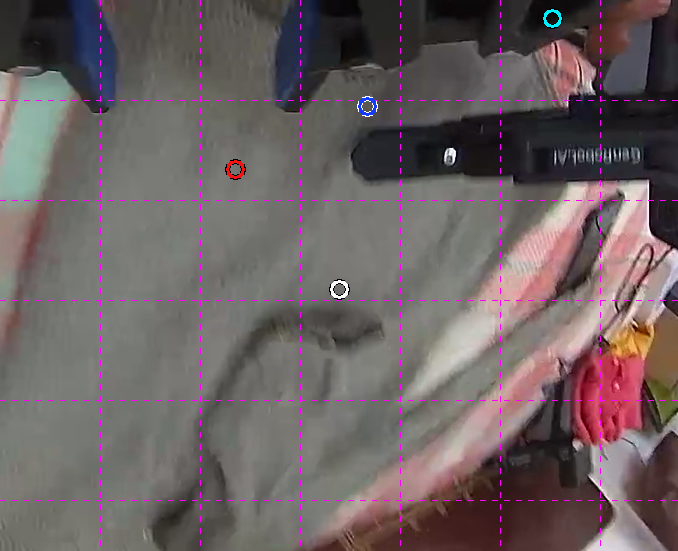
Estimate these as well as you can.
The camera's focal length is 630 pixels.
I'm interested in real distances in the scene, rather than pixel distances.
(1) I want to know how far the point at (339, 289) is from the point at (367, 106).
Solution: 12.4cm.
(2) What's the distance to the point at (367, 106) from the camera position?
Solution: 29.7cm.
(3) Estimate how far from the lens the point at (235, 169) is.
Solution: 26.6cm.
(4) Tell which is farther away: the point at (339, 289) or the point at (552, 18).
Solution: The point at (339, 289).
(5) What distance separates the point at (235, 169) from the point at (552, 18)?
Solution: 19.8cm.
